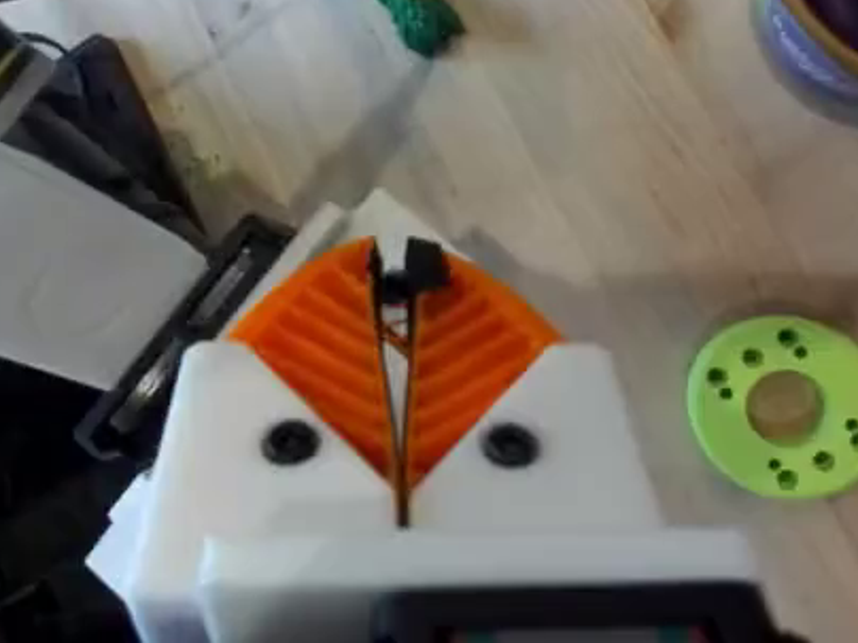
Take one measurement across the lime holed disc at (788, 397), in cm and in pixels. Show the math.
True size ≈ 8.7 cm
Edge pixels: (788, 317), (788, 497)
Size in pixels = 497 - 317 = 180 px
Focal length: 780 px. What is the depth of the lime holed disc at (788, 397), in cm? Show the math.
Depth = focal length * true size / size in pixels = 780 * 8.7 / 180 = 37.7 cm
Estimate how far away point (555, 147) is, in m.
0.429
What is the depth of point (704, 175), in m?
0.409
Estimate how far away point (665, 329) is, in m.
0.409
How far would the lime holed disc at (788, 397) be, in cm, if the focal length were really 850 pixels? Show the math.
Depth = focal length * true size / size in pixels = 850 * 8.7 / 180 = 41.1 cm
